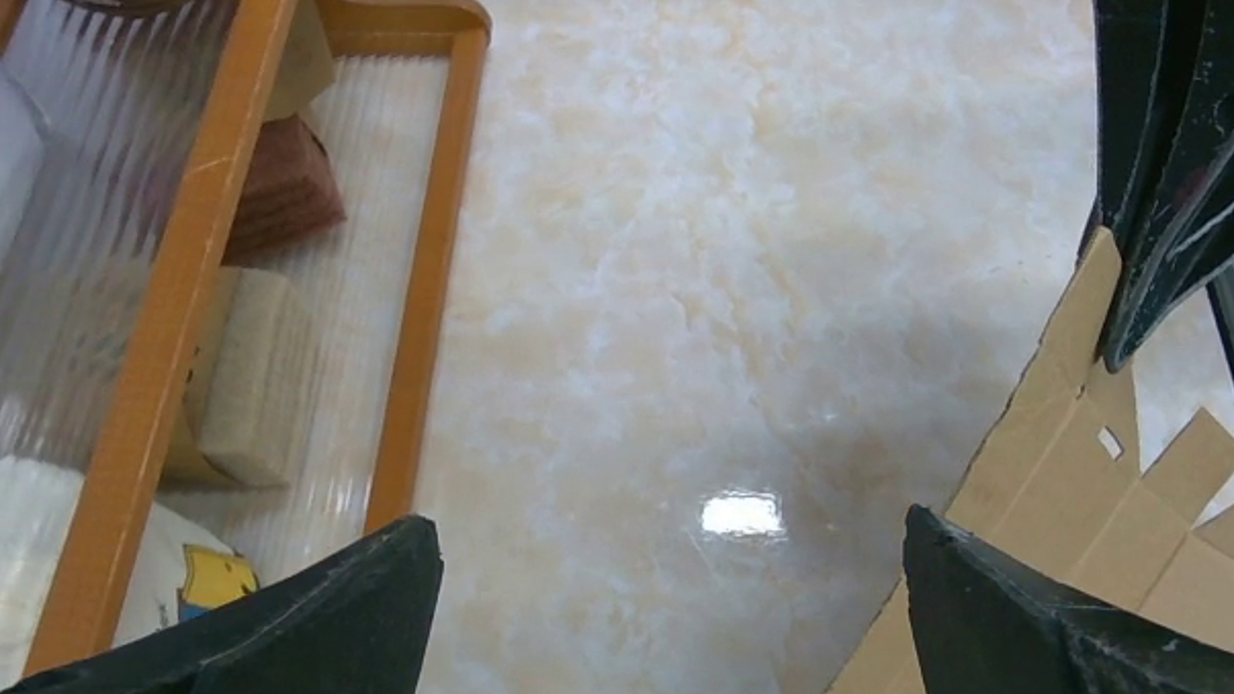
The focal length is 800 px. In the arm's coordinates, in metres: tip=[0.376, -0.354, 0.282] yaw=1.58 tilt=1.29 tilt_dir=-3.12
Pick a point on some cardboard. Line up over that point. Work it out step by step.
Cardboard: at (1063, 428)
Where the gripper would land: (706, 689)
Error right in the picture ~ 0.117 m
Error up in the picture ~ 0.058 m
Picture right, in the arm's axes = (cos(yaw), sin(yaw)) = (cos(1.58), sin(1.58)) = (-0.009, 1.000)
Picture up, in the arm's axes = (-sin(yaw), cos(yaw)) = (-1.000, -0.009)
Move = error right * picture right + error up * picture up = 0.117 * (-0.009, 1.000) + 0.058 * (-1.000, -0.009) = (-0.059, 0.116) m
Goal = tip + move = (0.376, -0.354) + (-0.059, 0.116) = (0.317, -0.238) m
Length of the move = sqrt((-0.059)**2 + 0.116**2) = 0.130 m
Lined up to begin with (within 0.02 m)? 0.130 >= 0.02, so no
